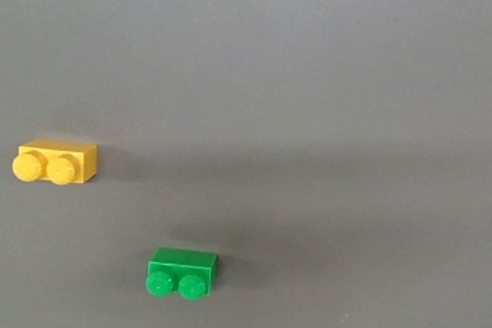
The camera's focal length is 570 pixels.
| the green brick width across (metres) | 0.043 |
| the green brick span (metres) | 0.066 |
| the green brick observed depth (metres) | 0.563 |
| sensor-to-yellow block distance (metres) | 0.536 |
